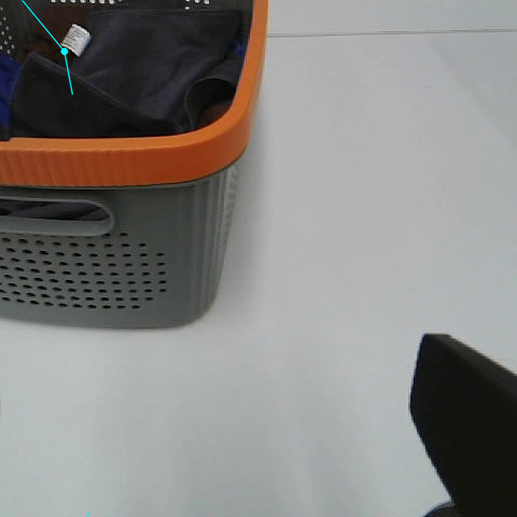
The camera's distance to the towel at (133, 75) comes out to 0.51 metres.
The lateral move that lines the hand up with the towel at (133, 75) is 0.06 metres to the left.
